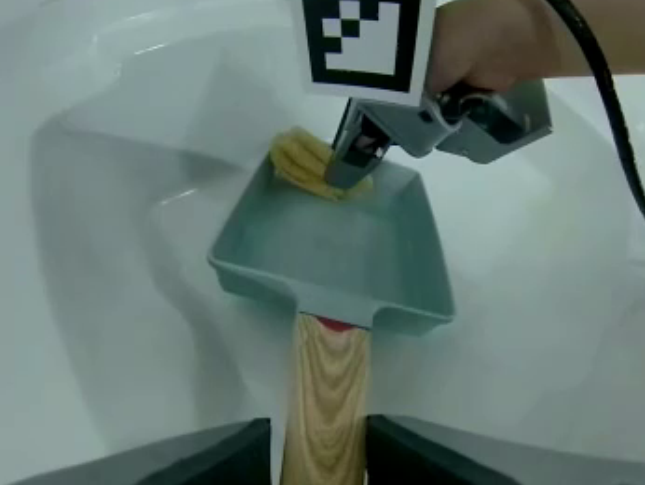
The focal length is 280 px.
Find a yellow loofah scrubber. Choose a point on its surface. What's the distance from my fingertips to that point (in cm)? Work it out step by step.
Where the fingertips would meet: at (334, 414), depth ≈ 11.0 cm
Yellow loofah scrubber: at (310, 163), depth ≈ 25.1 cm
Ahead = object depth − fingertip depth = 25.1 − 11.0 = 14.1 cm
Right of the fingertips ≈ -1.3 cm
Down from the fingertips ≈ -16.7 cm
Total distance = √(ahead² + right² + down²) = √(14.1² + (-1.3)² + (-16.7)²) = 21.9 cm
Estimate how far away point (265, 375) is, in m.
0.188
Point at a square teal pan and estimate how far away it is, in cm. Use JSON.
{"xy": [338, 250], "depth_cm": 24.0}
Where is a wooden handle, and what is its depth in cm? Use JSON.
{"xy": [327, 452], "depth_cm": 9.0}
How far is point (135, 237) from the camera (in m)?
0.205
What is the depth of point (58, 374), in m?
0.144
